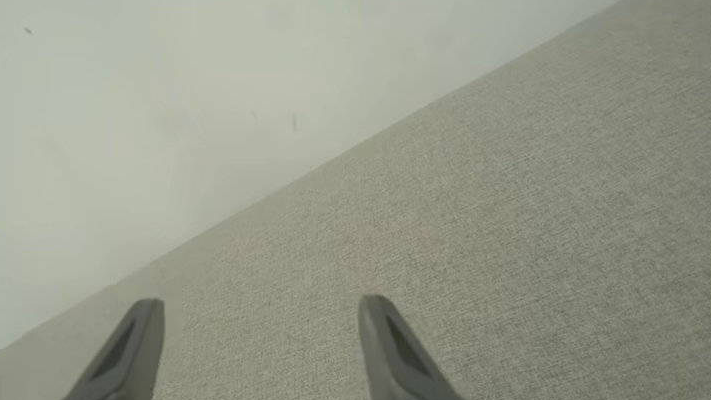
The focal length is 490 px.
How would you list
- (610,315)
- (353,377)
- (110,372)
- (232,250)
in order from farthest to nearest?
(232,250) > (353,377) > (610,315) > (110,372)

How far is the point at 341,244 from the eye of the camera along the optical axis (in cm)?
30.2

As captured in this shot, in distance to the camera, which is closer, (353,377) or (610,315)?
(610,315)

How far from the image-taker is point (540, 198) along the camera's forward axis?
252 mm

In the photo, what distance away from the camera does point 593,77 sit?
323 millimetres

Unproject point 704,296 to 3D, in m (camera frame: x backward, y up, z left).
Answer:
(-0.176, -0.033, -0.117)

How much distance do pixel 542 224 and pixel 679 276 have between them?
6.1cm

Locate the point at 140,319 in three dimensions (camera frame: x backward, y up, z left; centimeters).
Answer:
(-9.3, -2.4, 4.4)

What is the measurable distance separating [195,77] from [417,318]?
43.2 centimetres

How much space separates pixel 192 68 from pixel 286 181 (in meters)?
0.164

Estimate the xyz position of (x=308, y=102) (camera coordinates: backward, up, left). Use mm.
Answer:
(-574, 106, 53)

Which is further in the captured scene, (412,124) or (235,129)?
(235,129)

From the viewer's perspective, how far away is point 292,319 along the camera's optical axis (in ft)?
0.867

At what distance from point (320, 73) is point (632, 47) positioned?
0.309 m

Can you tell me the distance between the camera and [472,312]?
0.702 feet

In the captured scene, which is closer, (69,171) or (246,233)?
(246,233)

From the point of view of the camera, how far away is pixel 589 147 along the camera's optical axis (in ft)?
0.874

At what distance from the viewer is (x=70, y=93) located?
1.807 feet

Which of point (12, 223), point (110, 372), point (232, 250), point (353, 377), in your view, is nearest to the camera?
point (110, 372)

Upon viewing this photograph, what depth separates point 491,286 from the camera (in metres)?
0.221

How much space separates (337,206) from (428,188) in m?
0.070

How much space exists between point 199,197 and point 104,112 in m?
0.146

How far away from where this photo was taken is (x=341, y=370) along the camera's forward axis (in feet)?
0.722
